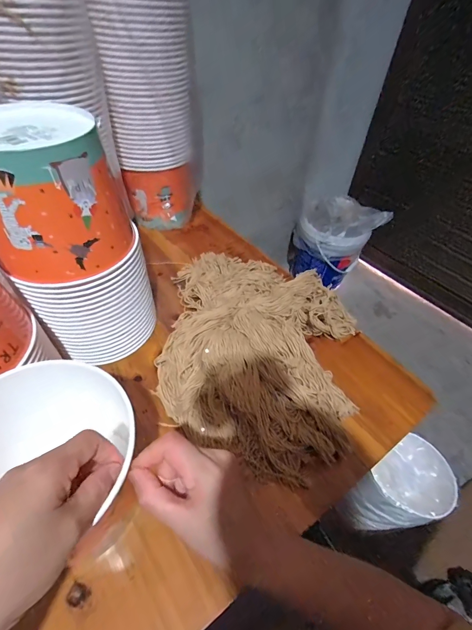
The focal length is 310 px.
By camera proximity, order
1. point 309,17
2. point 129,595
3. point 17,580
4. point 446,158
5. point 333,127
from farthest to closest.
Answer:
point 333,127, point 309,17, point 446,158, point 129,595, point 17,580

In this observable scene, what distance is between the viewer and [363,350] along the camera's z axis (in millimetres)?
487

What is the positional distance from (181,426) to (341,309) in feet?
1.043

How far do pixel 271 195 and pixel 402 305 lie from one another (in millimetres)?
945

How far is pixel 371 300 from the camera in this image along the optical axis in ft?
5.372

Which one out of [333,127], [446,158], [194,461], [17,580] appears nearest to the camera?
[17,580]

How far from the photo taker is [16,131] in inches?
12.00

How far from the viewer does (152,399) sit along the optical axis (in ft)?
1.364

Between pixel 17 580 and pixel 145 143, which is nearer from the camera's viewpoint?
pixel 17 580

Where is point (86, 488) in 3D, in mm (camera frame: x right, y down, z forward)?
(-104, 121, 216)

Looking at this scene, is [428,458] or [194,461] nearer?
[194,461]

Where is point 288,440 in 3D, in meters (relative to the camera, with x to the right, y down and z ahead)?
(0.059, 0.142, 0.350)

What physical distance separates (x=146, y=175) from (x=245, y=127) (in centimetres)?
102.9

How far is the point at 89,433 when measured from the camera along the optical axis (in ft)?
0.770

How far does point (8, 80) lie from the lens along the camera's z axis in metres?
0.404

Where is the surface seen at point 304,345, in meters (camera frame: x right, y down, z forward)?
(0.091, 0.041, 0.411)

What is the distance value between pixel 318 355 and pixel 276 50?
1.241m

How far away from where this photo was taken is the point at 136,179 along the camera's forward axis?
0.628 meters

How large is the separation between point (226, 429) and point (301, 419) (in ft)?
0.299

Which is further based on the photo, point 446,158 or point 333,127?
point 333,127

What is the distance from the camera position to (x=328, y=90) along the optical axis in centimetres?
113.0

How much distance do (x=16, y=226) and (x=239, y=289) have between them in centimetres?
30.6

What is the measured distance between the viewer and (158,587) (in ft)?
0.957
